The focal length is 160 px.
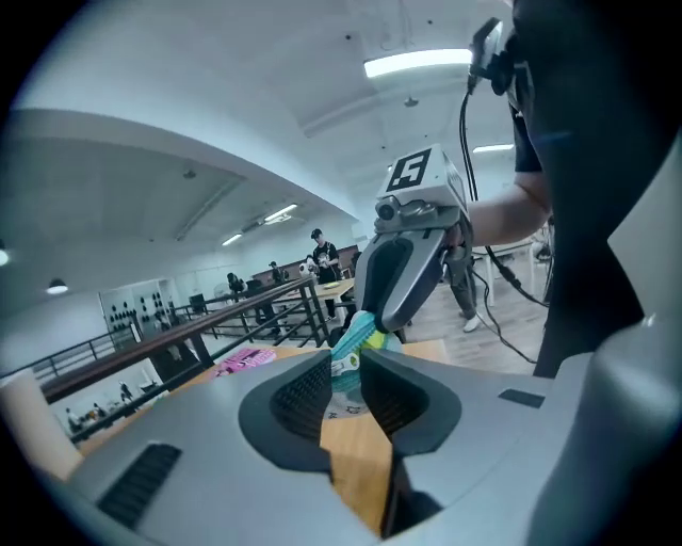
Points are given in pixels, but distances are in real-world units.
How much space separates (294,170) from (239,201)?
2.64m

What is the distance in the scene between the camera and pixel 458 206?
124 mm

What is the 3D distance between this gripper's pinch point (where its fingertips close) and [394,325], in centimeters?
3.4

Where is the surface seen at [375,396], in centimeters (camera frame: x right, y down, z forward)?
(2.2, 8.3, 9.0)

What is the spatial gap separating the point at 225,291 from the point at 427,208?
17.316 ft

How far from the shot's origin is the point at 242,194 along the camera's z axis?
3305 mm

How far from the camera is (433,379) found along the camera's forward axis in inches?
2.46

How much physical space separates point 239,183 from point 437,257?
393.8 cm

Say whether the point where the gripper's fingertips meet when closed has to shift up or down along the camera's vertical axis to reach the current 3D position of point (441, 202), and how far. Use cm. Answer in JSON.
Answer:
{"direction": "up", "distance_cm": 11.9}

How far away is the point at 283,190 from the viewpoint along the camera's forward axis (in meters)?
1.84

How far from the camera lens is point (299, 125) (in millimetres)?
2026

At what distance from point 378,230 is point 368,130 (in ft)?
12.14

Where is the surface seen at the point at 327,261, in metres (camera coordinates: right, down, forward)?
(-0.223, -0.147, 2.452)

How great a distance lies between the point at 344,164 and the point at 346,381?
14.802 ft

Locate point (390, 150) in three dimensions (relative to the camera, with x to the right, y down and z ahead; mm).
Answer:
(1199, -2993, 3359)

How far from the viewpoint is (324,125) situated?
2.13 metres

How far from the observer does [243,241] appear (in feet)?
15.64

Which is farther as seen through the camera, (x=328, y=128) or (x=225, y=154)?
(x=328, y=128)

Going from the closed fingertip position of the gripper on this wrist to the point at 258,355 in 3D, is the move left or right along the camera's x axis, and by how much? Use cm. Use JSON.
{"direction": "left", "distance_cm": 37.8}

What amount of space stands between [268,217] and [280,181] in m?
3.13

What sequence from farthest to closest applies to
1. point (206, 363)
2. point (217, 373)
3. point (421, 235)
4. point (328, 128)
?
point (328, 128), point (206, 363), point (217, 373), point (421, 235)

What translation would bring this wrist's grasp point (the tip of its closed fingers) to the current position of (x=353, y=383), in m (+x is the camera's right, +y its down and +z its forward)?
(0.000, 0.028, -0.007)

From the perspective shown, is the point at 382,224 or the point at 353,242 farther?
the point at 353,242

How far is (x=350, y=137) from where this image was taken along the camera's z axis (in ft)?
8.86

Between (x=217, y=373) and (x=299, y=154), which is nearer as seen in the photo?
(x=217, y=373)

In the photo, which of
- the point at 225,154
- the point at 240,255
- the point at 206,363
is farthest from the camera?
the point at 240,255

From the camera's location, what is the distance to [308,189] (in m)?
2.06
